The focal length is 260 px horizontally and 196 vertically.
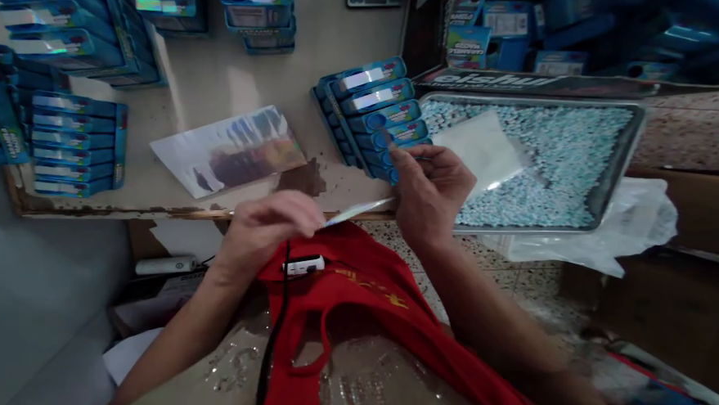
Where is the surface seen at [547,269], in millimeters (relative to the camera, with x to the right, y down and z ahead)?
(1211, 567, 2169)

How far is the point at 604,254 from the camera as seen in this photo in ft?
3.576

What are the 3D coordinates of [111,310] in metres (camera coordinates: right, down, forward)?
(-0.784, 0.464, 0.735)

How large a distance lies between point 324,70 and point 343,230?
470 mm

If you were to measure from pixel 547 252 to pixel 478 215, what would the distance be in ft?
1.783

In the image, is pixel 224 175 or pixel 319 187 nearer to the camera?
pixel 224 175

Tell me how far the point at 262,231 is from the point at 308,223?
0.154 feet

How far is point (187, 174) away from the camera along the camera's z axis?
0.442m

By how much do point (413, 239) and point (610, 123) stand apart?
2.239 feet

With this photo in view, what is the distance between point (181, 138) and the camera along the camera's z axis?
40.2 cm

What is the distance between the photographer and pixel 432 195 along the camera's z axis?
0.878 ft

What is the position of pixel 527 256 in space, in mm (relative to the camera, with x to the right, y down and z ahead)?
(557, 233, 1091)

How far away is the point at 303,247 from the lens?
559 millimetres

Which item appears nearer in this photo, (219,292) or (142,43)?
(219,292)

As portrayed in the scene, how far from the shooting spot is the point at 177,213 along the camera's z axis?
485 mm

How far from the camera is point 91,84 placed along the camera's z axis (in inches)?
13.73

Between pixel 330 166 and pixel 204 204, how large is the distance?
287 millimetres

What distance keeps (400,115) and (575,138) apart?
53.1cm

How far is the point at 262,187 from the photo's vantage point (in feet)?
1.687

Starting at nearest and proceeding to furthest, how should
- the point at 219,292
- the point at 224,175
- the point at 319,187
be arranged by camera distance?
the point at 219,292
the point at 224,175
the point at 319,187

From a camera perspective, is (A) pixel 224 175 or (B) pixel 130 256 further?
(B) pixel 130 256

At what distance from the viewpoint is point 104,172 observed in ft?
1.215

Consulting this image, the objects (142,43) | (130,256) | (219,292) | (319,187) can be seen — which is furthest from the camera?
(130,256)
